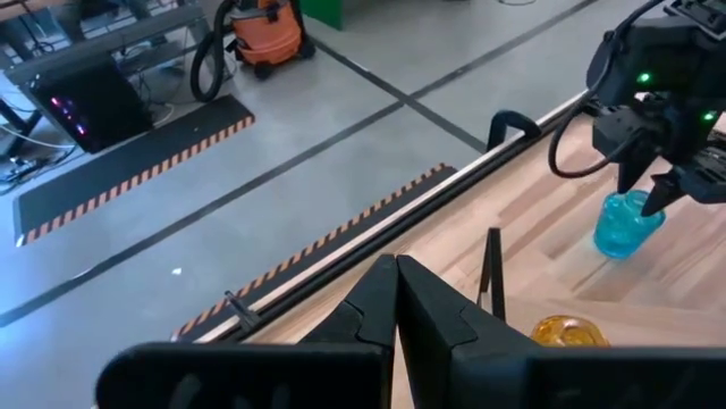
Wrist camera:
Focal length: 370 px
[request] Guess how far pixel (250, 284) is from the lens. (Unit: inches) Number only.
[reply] 63.8
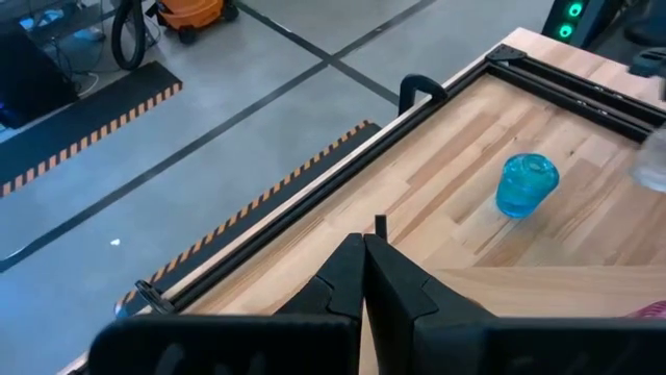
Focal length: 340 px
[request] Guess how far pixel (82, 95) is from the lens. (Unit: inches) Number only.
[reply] 92.9
